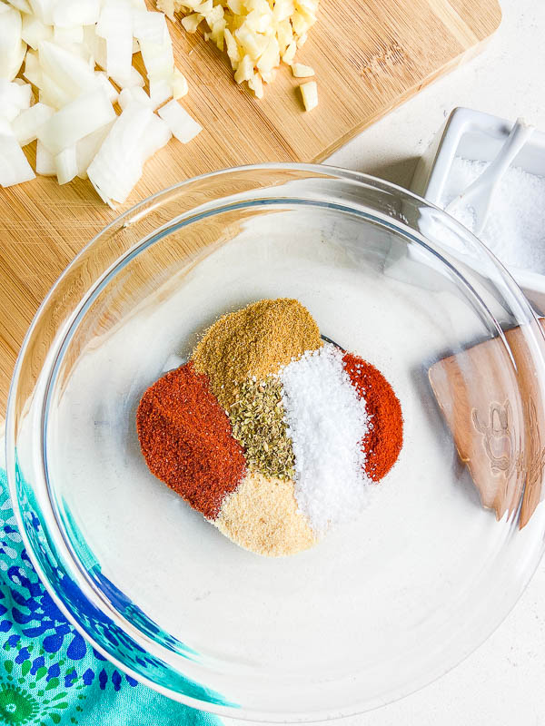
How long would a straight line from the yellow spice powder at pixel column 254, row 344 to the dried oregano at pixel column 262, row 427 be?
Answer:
Around 30 millimeters
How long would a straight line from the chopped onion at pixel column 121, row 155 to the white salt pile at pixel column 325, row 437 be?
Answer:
Around 122 millimeters
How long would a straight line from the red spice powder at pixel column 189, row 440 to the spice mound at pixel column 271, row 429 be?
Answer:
Around 29 millimeters
